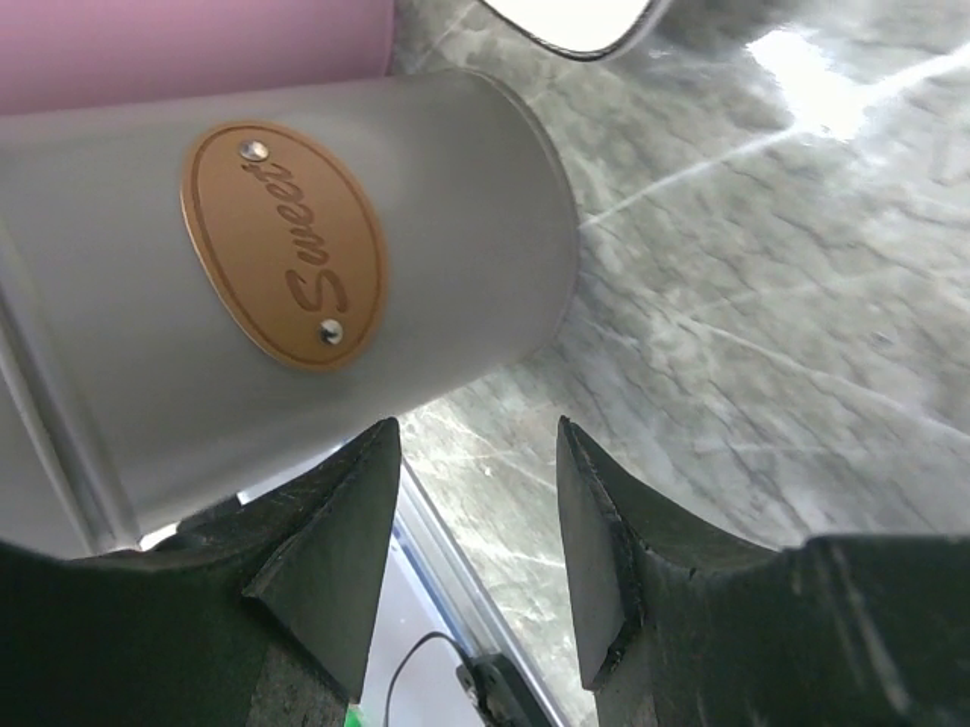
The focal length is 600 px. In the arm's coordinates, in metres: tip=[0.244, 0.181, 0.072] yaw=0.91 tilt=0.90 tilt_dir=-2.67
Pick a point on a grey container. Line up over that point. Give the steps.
Grey container: pixel (146, 412)
Where the gripper would land: (629, 353)
Offset right in the picture ~ -0.025 m
Offset up in the picture ~ 0.022 m (measured parallel to the ground, though from here the point appears below the landing spot)
Picture right, in the arm's axes = (cos(yaw), sin(yaw)) = (cos(0.91), sin(0.91)) = (0.614, 0.790)
Picture up, in the arm's axes = (-sin(yaw), cos(yaw)) = (-0.790, 0.614)
Move = offset right * picture right + offset up * picture up = -0.025 * (0.614, 0.790) + 0.022 * (-0.790, 0.614) = (-0.033, -0.006) m
New position = tip + move = (0.244, 0.181) + (-0.033, -0.006) = (0.211, 0.175) m
Distance to move = sqrt((-0.033)**2 + (-0.006)**2) = 0.034 m
Lined up to begin with (within 0.02 m)? 0.034 >= 0.02, so no
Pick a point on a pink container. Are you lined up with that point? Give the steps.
Pink container: pixel (71, 53)
Where the gripper would land: (629, 353)
Offset right in the picture ~ -0.118 m
Offset up in the picture ~ 0.082 m
Picture right, in the arm's axes = (cos(yaw), sin(yaw)) = (cos(0.91), sin(0.91)) = (0.614, 0.790)
Picture up, in the arm's axes = (-sin(yaw), cos(yaw)) = (-0.790, 0.614)
Move = offset right * picture right + offset up * picture up = -0.118 * (0.614, 0.790) + 0.082 * (-0.790, 0.614) = (-0.137, -0.043) m
New position = tip + move = (0.244, 0.181) + (-0.137, -0.043) = (0.107, 0.138) m
Distance to move = sqrt((-0.137)**2 + (-0.043)**2) = 0.144 m
Lined up (within 0.02 m)? 0.144 >= 0.02, so no
